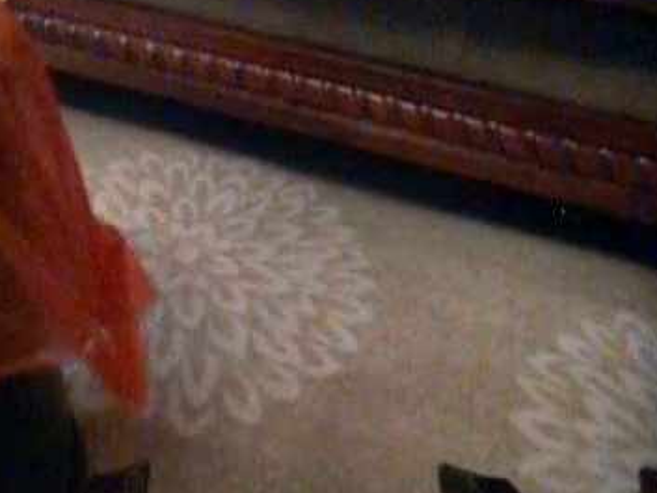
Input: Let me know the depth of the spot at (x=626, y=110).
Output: 28.4 inches
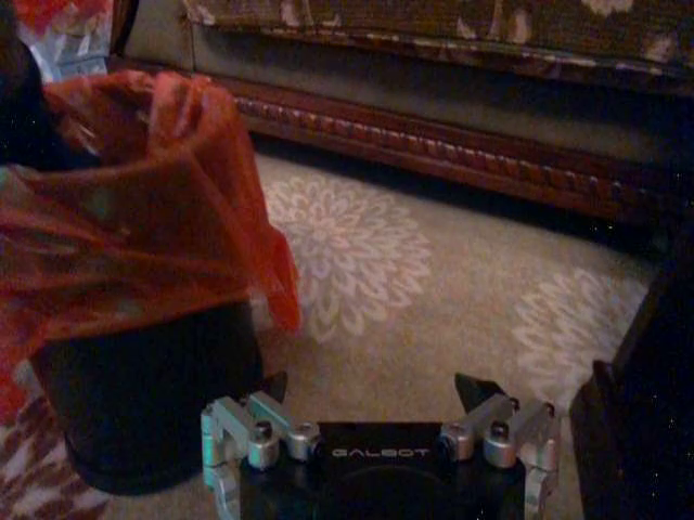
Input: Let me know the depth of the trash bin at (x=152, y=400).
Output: 12.9 inches
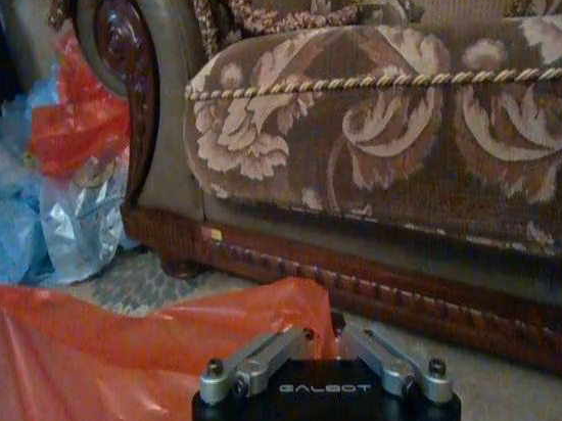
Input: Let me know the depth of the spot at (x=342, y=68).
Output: 19.4 inches
